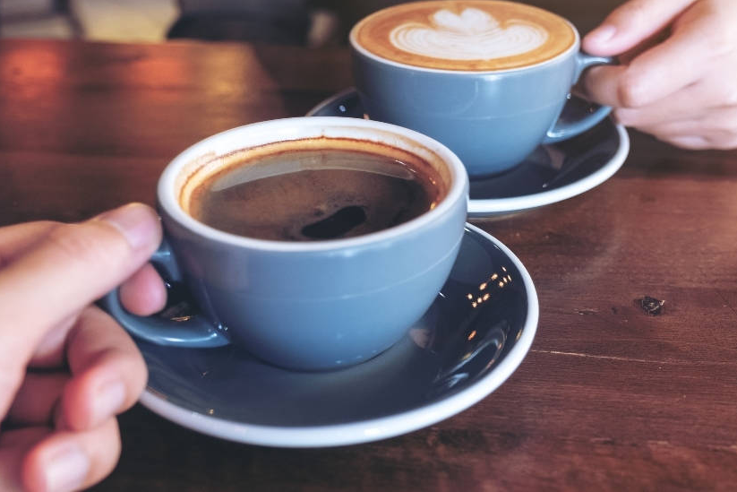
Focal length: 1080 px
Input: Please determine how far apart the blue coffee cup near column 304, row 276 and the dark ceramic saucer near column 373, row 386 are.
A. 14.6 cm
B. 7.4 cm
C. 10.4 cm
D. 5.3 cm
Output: D
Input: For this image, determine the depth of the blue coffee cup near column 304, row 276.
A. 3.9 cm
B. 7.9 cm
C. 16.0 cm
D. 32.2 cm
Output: D
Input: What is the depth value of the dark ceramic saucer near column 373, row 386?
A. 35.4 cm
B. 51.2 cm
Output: A
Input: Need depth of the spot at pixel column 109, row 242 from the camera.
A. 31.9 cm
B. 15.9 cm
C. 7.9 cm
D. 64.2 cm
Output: A
